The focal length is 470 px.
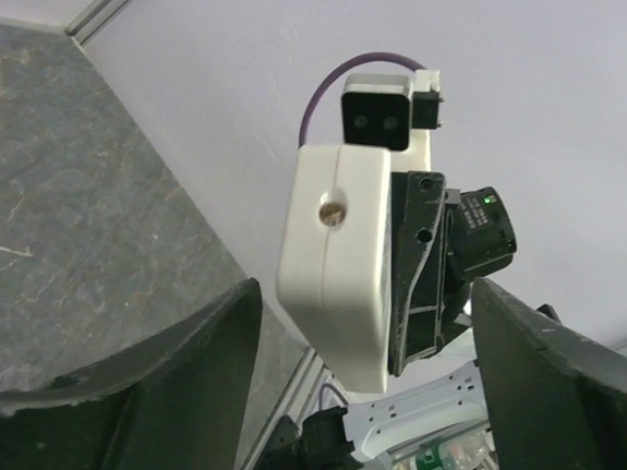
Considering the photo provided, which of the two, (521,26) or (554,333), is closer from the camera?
(554,333)

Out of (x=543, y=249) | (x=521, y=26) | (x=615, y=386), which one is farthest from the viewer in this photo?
(x=543, y=249)

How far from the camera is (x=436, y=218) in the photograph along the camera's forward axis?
251 mm

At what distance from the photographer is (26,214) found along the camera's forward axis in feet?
1.95

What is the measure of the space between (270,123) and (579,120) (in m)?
0.53

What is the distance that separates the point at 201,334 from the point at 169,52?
87.4 centimetres

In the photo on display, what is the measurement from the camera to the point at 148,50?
0.88 m

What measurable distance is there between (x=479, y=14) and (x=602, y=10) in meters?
0.19

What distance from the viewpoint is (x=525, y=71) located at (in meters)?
0.72

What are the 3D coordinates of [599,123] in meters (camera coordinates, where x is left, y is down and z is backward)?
(-0.463, -0.181, -0.709)

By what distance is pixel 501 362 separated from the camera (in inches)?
4.21

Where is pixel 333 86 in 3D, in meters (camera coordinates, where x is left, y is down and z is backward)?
(-0.035, -0.255, -0.807)

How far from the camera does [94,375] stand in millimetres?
81

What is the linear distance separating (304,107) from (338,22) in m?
0.15

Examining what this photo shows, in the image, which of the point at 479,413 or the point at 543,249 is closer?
the point at 479,413

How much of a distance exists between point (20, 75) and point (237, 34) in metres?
0.33

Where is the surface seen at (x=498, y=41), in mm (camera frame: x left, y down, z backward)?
(-297, -310, -718)

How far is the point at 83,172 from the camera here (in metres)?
0.71

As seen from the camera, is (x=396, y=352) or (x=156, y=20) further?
(x=156, y=20)

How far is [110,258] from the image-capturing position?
2.178 ft

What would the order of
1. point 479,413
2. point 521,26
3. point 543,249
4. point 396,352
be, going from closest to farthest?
point 396,352
point 479,413
point 521,26
point 543,249

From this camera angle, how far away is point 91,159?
0.73m

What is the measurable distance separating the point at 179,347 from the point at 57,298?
54.3cm
